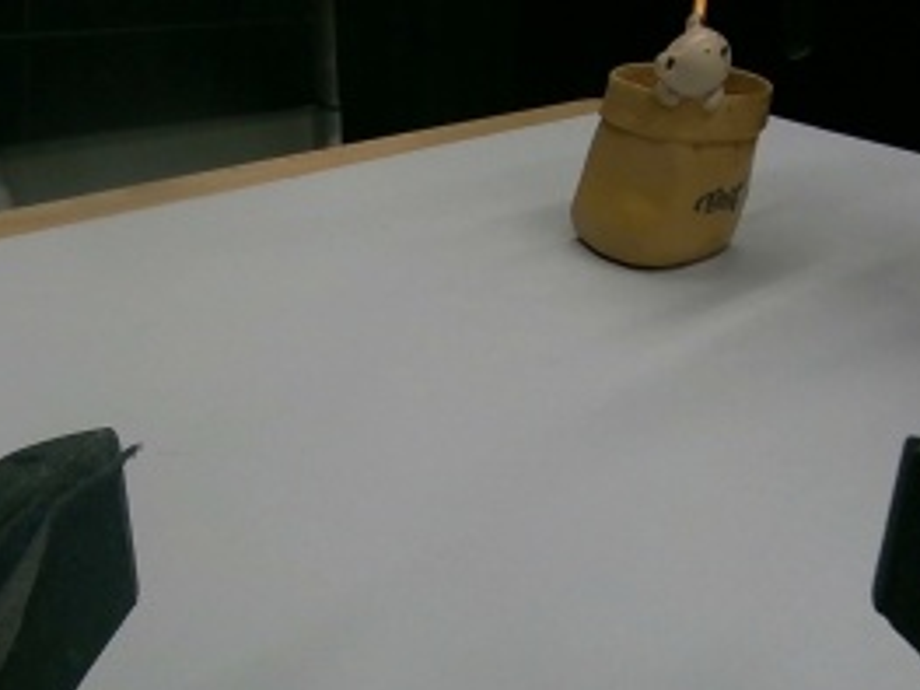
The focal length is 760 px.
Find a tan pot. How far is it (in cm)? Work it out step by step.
Pixel: (666, 173)
Opposite edges: (593, 142), (745, 183)
Apparent span = sqrt((745 - 593)^2 + (183 - 142)^2) = 157 px
Real span ≈ 7.2 cm
Distance = focal length * real span / apparent span = 760 * 7.2 / 157 = 34.9 cm
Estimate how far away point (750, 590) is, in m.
0.199
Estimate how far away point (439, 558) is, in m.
0.205
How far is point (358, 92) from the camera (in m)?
1.782
